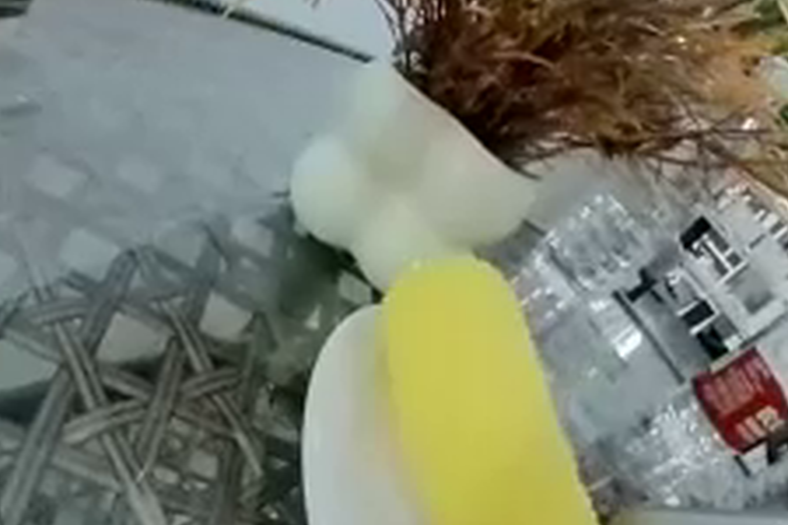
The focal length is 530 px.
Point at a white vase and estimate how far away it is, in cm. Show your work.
Location: (408, 176)
Opposite edges: (352, 258), (459, 123)
Apparent span = √((459 - 352)² + (258 - 123)²) = 172 px
Actual span ≈ 6.9 cm
Depth = focal length · actual span / apparent span = 530 · 6.9 / 172 = 21.3 cm
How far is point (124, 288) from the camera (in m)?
0.171
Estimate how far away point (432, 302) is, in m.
0.158
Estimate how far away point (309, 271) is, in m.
0.236
